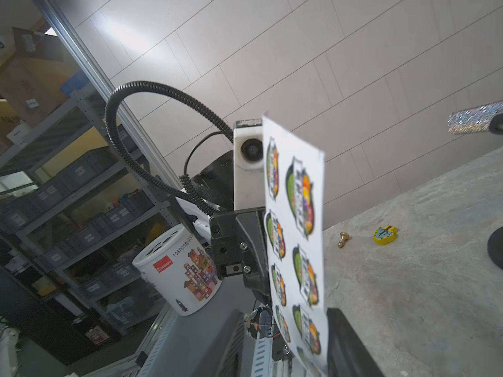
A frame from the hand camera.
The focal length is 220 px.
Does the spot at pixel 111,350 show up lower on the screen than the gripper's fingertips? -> yes
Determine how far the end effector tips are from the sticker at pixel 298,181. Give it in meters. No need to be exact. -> 0.06
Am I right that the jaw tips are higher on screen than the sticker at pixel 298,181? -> no
